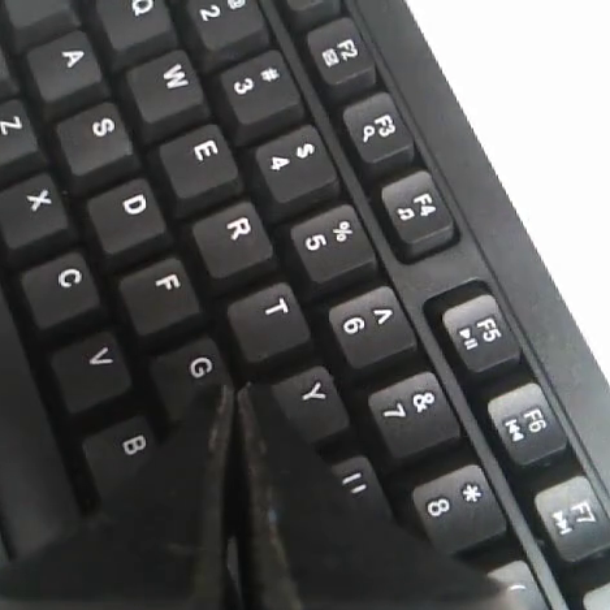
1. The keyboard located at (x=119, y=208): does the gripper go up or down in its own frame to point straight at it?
up
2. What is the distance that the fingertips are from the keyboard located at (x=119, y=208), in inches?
2.3 in
